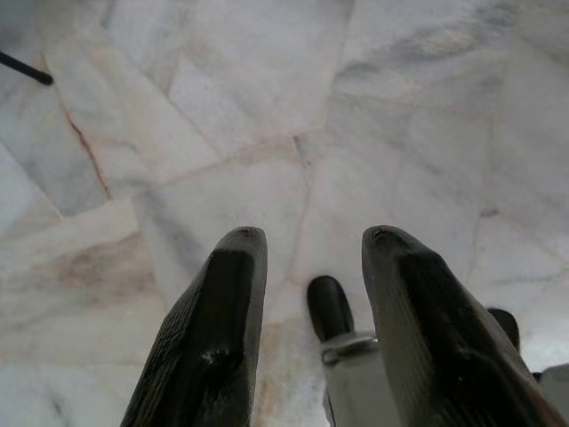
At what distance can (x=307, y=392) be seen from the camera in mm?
634

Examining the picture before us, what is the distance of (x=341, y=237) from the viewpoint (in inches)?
26.53

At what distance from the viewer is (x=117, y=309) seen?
68.7 cm

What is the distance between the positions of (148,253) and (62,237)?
186mm

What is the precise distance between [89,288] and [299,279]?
408mm

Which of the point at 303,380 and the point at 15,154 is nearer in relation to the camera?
the point at 303,380

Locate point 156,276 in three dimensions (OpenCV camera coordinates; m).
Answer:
(-0.245, 0.119, 0.692)

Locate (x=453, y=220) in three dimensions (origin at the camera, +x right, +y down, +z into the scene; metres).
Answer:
(0.313, 0.011, 0.663)

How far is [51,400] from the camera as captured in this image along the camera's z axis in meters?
0.67

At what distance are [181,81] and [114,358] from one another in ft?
1.88

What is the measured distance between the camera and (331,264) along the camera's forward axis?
2.188 ft

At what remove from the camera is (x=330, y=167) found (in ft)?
2.30

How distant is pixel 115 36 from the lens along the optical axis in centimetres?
82.3

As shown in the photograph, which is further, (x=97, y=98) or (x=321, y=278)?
(x=97, y=98)

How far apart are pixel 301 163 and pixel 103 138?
0.43 m

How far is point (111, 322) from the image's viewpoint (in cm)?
68.4

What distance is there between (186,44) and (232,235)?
32.55 inches

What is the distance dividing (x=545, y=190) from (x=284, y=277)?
0.51 m

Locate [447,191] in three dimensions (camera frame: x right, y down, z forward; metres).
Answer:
(0.306, -0.042, 0.673)

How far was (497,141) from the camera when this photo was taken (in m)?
0.68
